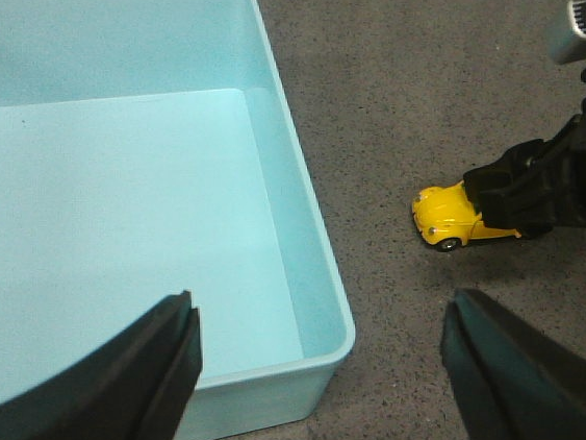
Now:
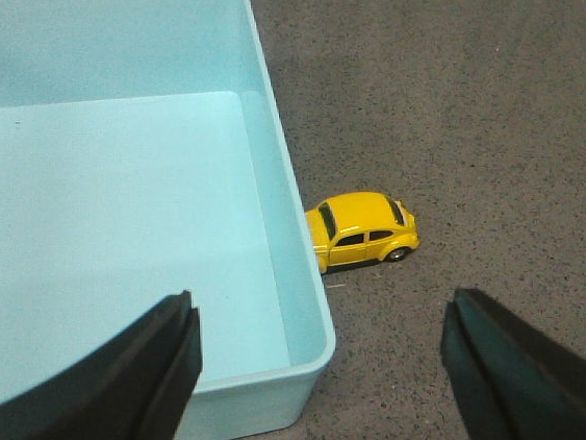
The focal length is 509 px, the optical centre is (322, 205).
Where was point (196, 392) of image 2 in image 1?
[203, 387]
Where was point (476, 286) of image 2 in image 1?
[476, 285]
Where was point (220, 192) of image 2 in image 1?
[221, 191]
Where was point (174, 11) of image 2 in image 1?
[175, 10]
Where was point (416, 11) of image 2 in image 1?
[417, 10]
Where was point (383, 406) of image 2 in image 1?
[384, 404]
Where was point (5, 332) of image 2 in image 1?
[8, 330]
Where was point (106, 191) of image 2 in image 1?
[108, 189]
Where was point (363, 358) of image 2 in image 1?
[364, 356]
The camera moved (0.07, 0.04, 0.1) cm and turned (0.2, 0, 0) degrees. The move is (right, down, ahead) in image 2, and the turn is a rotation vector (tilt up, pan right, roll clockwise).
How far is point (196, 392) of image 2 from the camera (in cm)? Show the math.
In image 1: (203, 387)
Lens distortion: small
Corrected for the turn = (203, 387) rotated by (-0.2, 0, 0) degrees = (203, 389)
Parallax in x = 203 - 196 = 7 px, too small to triangulate
Depth by eye ≈ 20.1 cm
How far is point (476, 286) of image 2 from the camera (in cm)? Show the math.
In image 1: (476, 285)
Lens distortion: small
Corrected for the turn = (476, 285) rotated by (-0.2, 0, 0) degrees = (476, 287)
Parallax in y = 287 - 286 = 1 px, too small to triangulate
Depth by eye ≈ 35.8 cm
